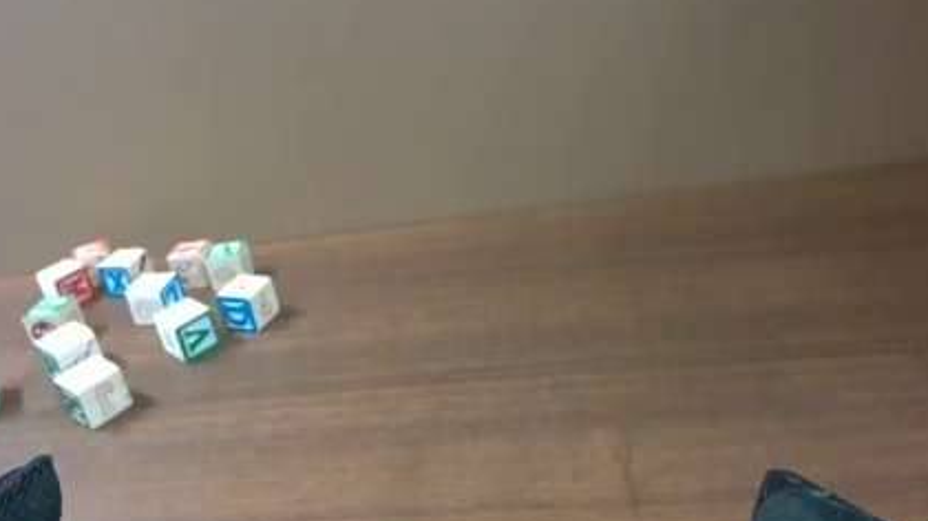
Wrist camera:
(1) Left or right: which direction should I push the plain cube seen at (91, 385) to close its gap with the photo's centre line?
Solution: right
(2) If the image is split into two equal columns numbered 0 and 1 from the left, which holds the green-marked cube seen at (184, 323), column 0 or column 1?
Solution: column 0
